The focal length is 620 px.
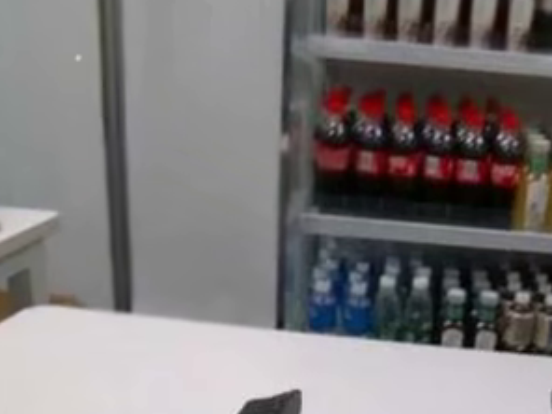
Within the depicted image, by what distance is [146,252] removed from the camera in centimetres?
201.6

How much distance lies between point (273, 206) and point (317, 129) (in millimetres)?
614

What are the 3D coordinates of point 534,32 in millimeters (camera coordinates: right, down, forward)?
(511, -348, 1174)

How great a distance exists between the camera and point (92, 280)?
2.074 m

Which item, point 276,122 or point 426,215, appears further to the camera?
point 276,122

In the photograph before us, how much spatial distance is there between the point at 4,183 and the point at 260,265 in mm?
810

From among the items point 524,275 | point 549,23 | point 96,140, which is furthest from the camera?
point 96,140

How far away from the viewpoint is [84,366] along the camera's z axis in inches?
21.62

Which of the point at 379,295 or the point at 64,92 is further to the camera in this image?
the point at 64,92

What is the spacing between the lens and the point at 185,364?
549mm

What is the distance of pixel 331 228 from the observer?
4.236 feet

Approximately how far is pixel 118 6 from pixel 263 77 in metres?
0.445

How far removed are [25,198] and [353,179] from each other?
1196mm

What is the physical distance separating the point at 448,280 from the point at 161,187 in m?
0.975

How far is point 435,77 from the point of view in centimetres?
149.1

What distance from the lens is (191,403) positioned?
0.491 meters

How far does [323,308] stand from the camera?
4.355ft

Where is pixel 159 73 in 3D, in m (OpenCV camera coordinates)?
(-0.319, -0.376, 1.881)

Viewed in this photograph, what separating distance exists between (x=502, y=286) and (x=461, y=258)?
0.487ft

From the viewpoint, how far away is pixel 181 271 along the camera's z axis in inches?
78.88

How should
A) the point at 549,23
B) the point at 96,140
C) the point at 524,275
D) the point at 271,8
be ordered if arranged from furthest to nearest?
the point at 96,140
the point at 271,8
the point at 524,275
the point at 549,23

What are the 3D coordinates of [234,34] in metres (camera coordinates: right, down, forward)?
(-0.106, -0.477, 1.807)

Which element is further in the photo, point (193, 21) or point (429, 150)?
point (193, 21)
